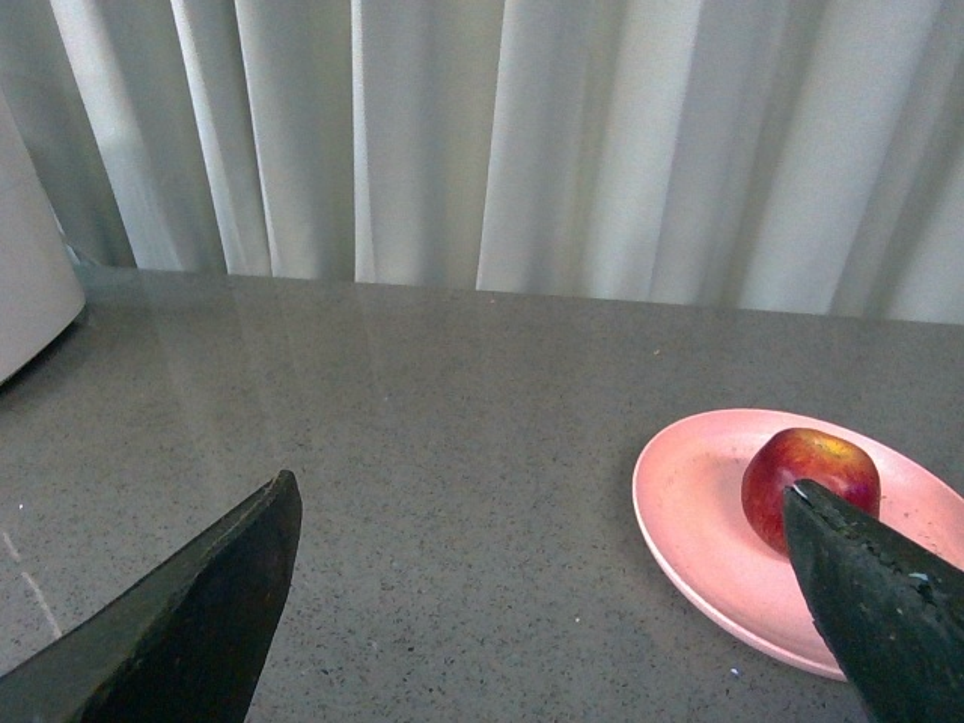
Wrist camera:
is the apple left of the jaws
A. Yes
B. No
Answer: B
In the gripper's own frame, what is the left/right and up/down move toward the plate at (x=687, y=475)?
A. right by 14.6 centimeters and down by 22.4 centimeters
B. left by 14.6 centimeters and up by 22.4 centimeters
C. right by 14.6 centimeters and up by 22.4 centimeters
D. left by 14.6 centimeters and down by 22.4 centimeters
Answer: A
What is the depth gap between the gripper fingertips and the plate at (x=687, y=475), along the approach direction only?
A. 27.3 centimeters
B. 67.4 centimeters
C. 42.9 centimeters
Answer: A
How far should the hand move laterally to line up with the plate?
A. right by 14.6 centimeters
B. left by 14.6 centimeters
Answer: A
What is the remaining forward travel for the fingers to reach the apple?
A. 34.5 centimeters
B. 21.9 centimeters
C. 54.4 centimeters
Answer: B
